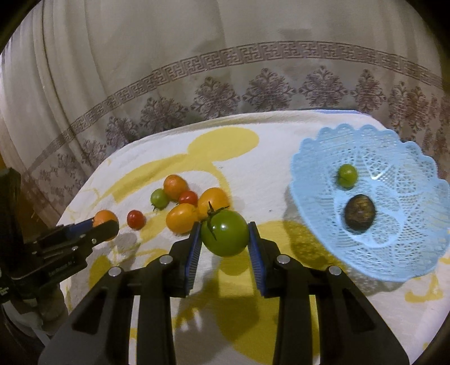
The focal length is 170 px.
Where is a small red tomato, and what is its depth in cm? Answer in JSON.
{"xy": [135, 218], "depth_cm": 22.3}
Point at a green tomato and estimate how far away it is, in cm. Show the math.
Location: (230, 238)
Edges: (213, 215), (239, 253)
Span in pixels = sqrt((239 - 213)^2 + (253 - 215)^2) = 46 px
Actual span: about 3.1 cm
Distance = focal length * actual span / span in pixels = 170 * 3.1 / 46 = 11.5 cm
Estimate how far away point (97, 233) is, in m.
0.139
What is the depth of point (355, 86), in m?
0.314
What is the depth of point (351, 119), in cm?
28.2
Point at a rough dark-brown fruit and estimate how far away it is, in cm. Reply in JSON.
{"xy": [360, 212], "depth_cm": 13.1}
